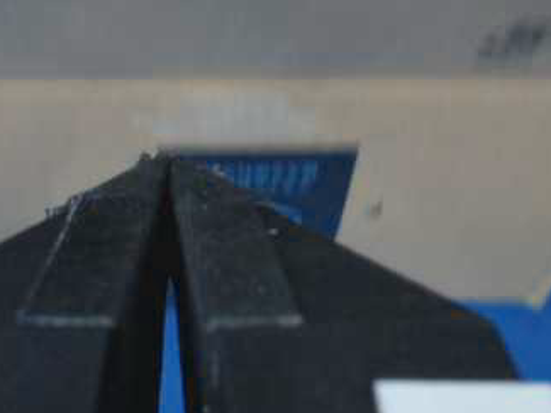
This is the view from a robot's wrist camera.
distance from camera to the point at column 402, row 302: 10 centimetres
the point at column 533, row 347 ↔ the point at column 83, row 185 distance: 15 centimetres
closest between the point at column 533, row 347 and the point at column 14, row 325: the point at column 14, row 325
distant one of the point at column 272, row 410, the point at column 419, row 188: the point at column 419, row 188
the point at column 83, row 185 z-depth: 25 centimetres
